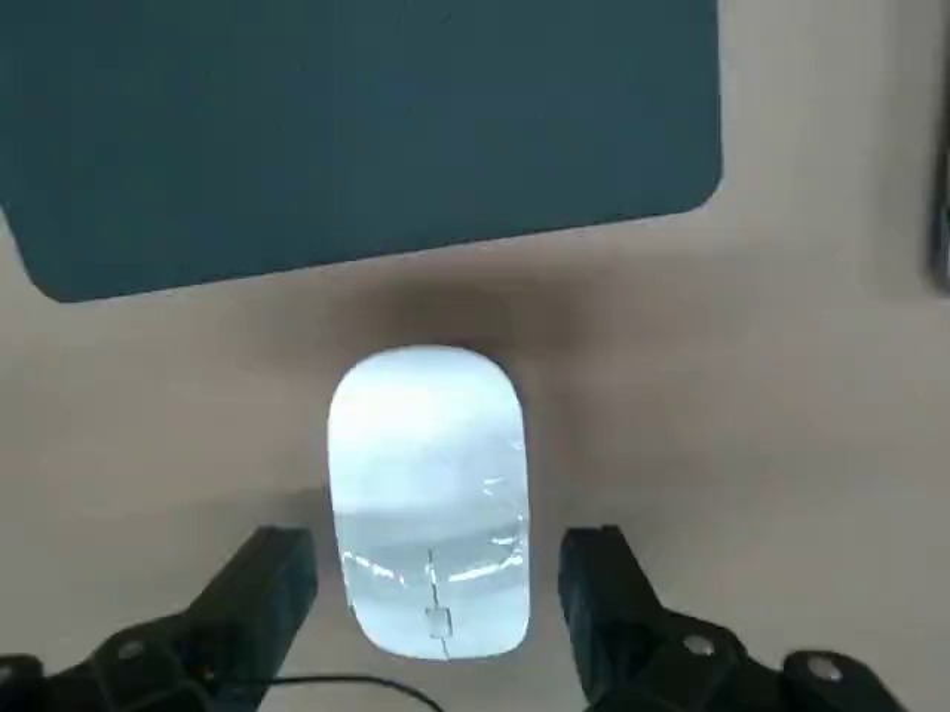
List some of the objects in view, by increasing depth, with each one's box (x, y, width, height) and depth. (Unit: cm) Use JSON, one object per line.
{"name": "white computer mouse", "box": [328, 346, 202, 314], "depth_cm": 15.5}
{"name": "dark teal mouse pad", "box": [0, 0, 721, 301], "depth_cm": 15.9}

